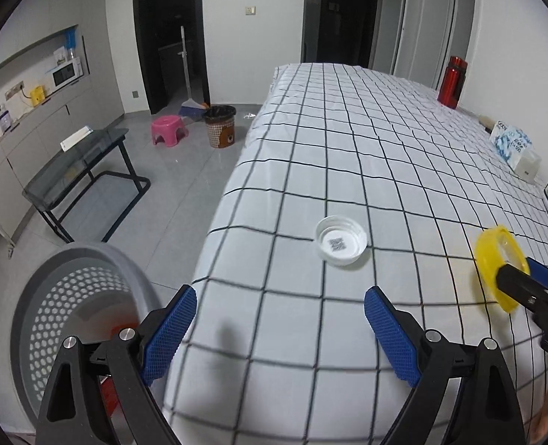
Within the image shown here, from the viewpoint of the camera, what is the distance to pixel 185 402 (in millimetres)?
94

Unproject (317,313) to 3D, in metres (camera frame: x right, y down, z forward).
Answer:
(0.027, 0.057, 0.134)

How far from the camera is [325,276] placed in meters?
0.151

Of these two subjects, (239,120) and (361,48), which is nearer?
(239,120)

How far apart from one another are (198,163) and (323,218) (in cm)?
149.8

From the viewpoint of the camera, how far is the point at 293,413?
0.305ft

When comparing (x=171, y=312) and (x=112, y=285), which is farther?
(x=112, y=285)

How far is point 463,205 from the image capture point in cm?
20.1

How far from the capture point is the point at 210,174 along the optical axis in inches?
55.87

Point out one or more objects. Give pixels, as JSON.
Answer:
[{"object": "basket", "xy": [80, 300]}]

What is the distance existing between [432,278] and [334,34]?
3.569 m

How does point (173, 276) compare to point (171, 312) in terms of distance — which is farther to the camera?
point (173, 276)

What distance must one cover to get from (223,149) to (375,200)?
1.580 metres

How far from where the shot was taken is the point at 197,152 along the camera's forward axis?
1601mm

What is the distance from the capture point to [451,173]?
24.2 cm

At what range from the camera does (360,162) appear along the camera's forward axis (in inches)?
9.52

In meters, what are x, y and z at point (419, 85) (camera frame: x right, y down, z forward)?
(0.573, -0.551, 0.648)

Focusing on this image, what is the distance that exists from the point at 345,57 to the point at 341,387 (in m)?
3.715
